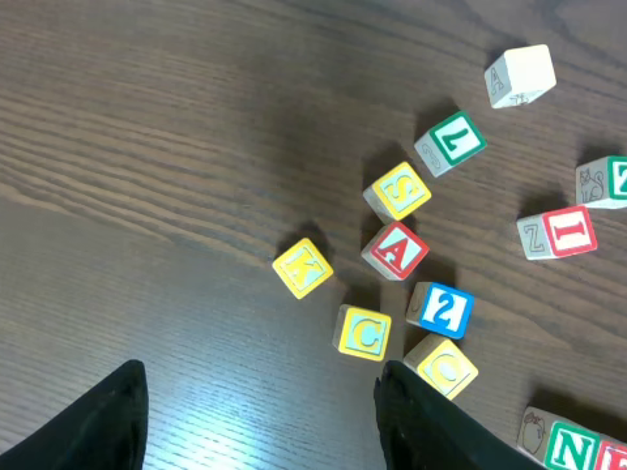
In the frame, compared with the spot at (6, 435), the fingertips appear higher.
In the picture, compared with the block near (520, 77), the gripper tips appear lower.
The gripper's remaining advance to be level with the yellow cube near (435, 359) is 14 centimeters.
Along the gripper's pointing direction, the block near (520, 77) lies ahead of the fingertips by 23 centimeters.
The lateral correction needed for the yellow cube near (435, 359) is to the right.
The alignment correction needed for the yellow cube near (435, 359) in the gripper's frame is 11 centimeters right and 12 centimeters down.
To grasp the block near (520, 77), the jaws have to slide right.
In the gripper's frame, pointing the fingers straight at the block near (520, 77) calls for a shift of 18 centimeters right and 4 centimeters up.
